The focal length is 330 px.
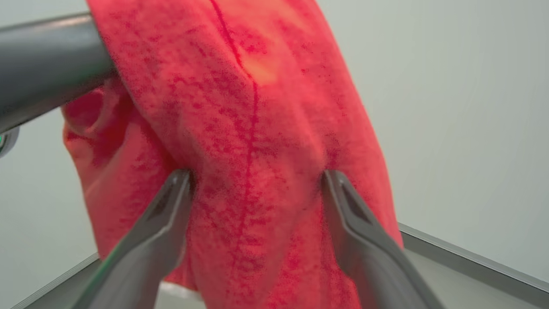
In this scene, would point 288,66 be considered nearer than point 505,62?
Yes

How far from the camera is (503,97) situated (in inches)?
20.36

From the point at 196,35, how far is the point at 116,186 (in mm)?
58

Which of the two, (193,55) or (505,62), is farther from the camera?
(505,62)

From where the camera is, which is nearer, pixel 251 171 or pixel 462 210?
pixel 251 171

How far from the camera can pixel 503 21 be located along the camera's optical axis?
47.8 cm

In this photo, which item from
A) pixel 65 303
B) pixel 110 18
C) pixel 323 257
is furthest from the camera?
pixel 65 303

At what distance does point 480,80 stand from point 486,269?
36.5cm

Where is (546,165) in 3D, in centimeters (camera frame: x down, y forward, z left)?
(1.6, 52.3, -41.5)

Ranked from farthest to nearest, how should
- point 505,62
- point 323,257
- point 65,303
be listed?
1. point 65,303
2. point 505,62
3. point 323,257

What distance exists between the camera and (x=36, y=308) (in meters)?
0.599

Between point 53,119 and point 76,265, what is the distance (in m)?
0.303

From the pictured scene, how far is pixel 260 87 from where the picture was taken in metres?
0.100

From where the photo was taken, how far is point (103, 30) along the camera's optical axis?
9.0 centimetres

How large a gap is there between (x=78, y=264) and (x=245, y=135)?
66.8cm

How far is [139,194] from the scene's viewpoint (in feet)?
0.359

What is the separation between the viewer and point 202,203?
107mm

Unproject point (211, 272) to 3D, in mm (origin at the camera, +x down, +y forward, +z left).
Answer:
(41, 111, 22)

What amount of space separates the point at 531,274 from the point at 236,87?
72.3cm

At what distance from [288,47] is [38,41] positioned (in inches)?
2.97

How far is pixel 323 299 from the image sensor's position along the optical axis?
11.9 cm

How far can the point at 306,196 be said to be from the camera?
0.114 metres

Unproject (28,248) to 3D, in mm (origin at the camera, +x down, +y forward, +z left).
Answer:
(161, 513, 418)
